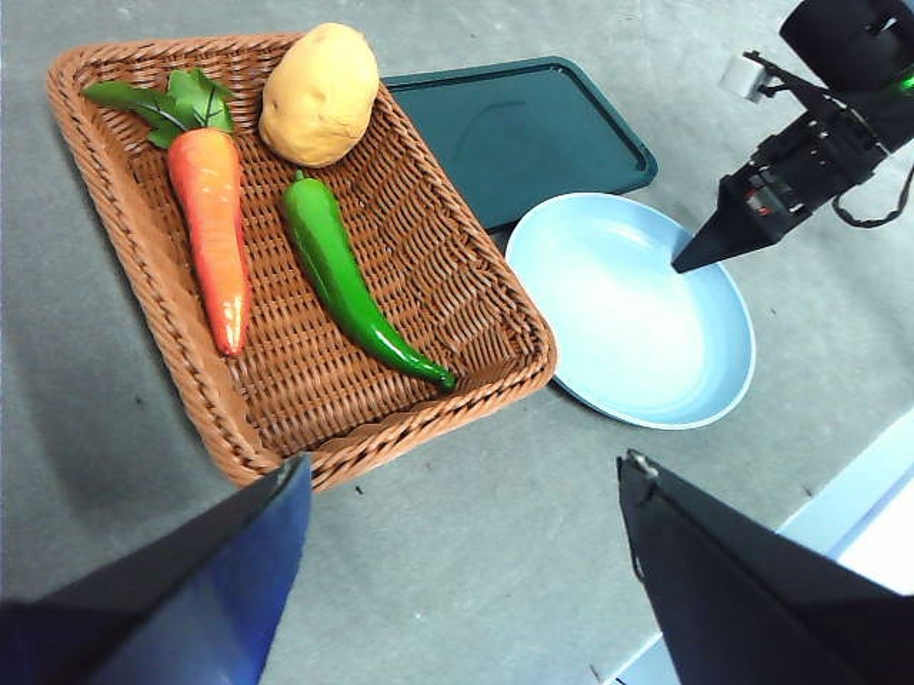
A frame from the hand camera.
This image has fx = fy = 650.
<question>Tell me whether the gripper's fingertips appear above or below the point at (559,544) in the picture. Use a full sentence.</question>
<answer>In the picture, the gripper's fingertips are above the point at (559,544).</answer>
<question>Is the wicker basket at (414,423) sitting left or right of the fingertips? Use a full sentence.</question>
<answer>For alignment with the wicker basket at (414,423), the direction of travel is left.</answer>
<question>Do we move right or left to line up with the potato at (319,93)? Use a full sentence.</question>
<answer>The potato at (319,93) lies to the gripper's left.</answer>
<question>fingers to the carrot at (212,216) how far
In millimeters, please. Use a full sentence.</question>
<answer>The gap between the jaw tips and the carrot at (212,216) is about 288 millimeters.</answer>
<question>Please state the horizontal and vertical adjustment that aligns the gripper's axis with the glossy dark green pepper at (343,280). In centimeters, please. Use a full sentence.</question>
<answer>To line the gripper up with the glossy dark green pepper at (343,280) in its own frame, it should move 7.2 centimeters to the left and 2.5 centimeters down.</answer>
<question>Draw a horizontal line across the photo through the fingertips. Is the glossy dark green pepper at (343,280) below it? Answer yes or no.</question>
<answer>No.</answer>
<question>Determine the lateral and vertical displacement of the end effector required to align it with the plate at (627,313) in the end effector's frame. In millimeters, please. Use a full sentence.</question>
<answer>The alignment correction needed for the plate at (627,313) in the gripper frame is 121 millimeters to the right and 78 millimeters down.</answer>
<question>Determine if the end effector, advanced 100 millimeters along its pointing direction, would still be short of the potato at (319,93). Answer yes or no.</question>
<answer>yes</answer>
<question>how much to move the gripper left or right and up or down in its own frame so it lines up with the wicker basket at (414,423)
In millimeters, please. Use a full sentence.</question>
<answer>The alignment correction needed for the wicker basket at (414,423) in gripper coordinates is 26 millimeters to the left and 76 millimeters down.</answer>
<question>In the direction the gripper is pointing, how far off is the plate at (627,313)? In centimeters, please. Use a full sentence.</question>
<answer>In the gripper's forward direction, the gap from the tips to the plate at (627,313) measures 35.2 centimeters.</answer>
